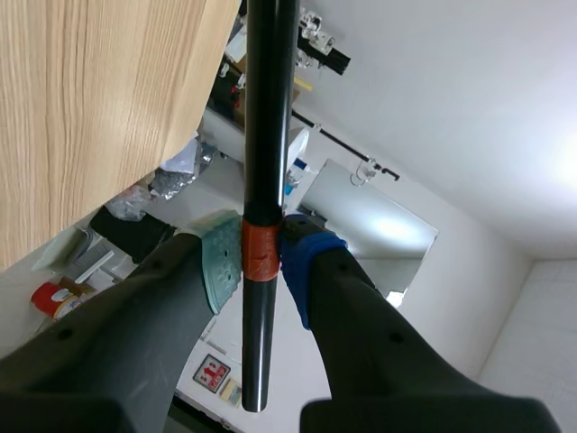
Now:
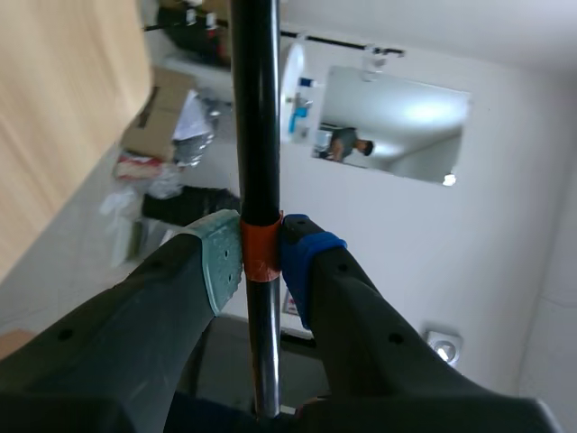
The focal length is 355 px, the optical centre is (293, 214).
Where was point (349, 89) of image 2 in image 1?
[336, 185]
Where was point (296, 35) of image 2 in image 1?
[313, 125]
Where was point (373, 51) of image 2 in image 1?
[374, 166]
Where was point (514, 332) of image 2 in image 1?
out of view
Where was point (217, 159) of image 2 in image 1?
[190, 200]
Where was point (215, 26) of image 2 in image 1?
[243, 86]
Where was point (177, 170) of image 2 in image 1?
[147, 196]
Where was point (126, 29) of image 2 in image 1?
[202, 82]
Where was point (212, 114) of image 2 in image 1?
[204, 158]
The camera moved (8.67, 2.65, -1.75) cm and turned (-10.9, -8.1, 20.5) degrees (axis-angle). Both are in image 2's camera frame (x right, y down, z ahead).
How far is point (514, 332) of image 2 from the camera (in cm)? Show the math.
In image 1: out of view, so can't triangulate
Depth: about 229.5 cm
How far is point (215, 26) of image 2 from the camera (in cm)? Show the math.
In image 1: (243, 86)
Lens distortion: small
Corrected for the turn = (243, 86) rotated by (10.9, 8.1, -20.5) degrees = (234, 27)
Shift in x = 234 - 215 = 19 px
Pixels from centre = 234 - 293 = -59 px
Depth = (focal length * move right - pixels from centre * move ahead) / shift = (355 * 8.67 - (-59) * (-1.75)) / 19 = (3077.85 - 103.25) / 19 = 2974.6 / 19 = 156.6 cm
